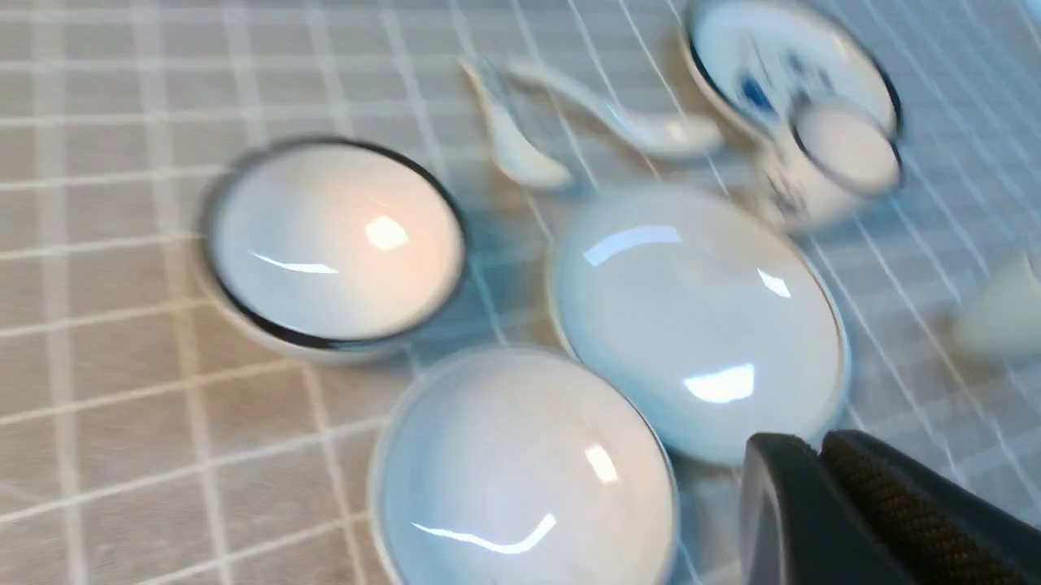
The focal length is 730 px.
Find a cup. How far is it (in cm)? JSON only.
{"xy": [829, 165], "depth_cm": 42.6}
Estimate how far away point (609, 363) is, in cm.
38.0
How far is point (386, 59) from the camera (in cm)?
45.9
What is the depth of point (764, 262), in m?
0.453
